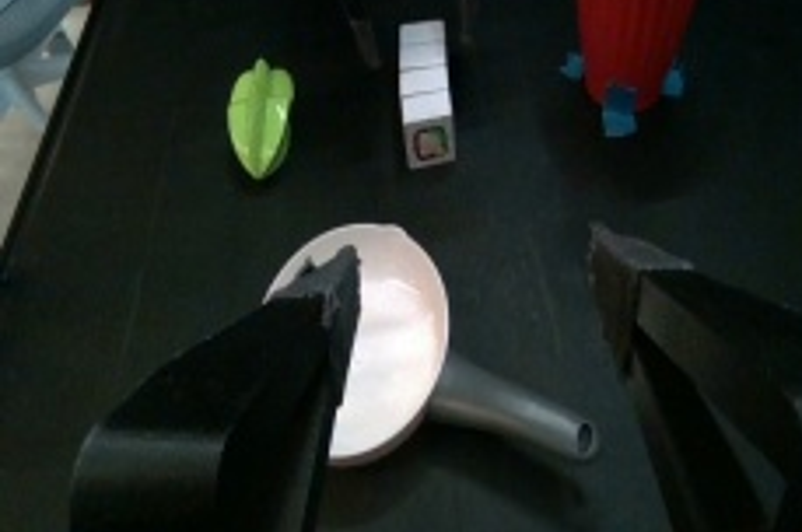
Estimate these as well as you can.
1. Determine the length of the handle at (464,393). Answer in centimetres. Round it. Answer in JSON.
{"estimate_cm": 8}
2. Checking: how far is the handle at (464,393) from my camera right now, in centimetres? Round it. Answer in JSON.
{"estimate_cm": 28}
